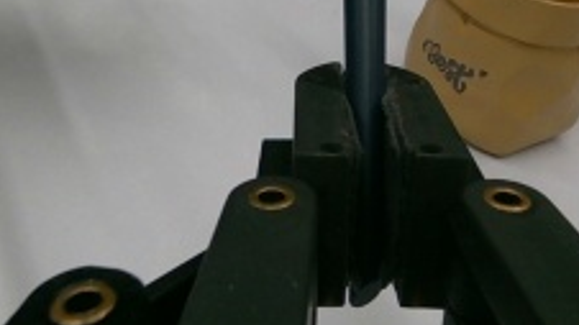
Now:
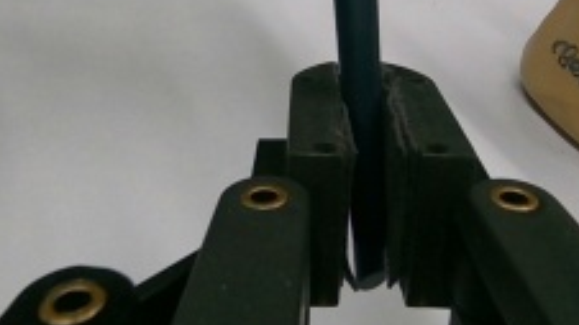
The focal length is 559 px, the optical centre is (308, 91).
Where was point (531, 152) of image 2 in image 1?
hidden
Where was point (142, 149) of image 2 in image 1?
[48, 168]
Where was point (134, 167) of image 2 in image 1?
[40, 185]
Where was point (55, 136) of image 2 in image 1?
out of view
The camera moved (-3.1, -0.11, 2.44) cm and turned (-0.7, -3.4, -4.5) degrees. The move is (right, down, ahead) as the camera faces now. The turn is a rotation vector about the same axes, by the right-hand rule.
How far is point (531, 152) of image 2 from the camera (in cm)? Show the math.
Match in image 1: hidden, so can't triangulate
Depth ≈ 22.2 cm
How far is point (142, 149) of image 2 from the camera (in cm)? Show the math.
Match in image 1: (48, 168)
Lens distortion: small
Corrected for the turn = (48, 168) rotated by (0.7, 3.4, 4.5) degrees = (83, 140)
Disparity in x = 83 − 142 = -59 px
Pixels from centre = 83 − 308 = -225 px
Depth = (focal length × move right − pixels from centre × move ahead) / disparity = (559 × (-3.1) − (-225) × 2.44) / (-59) = (-1732.9 − (-549)) / (-59) = -1183.9 / (-59) = 20.1 cm
